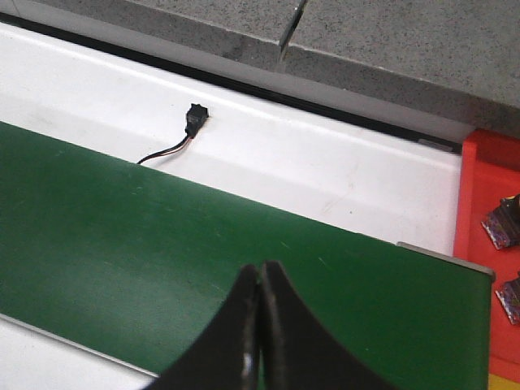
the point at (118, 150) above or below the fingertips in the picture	above
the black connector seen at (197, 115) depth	17.8 inches
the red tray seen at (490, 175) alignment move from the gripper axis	9.9 inches right and 2.8 inches down
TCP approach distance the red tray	12.3 inches
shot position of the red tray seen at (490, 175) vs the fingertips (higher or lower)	higher
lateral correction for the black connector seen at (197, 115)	left
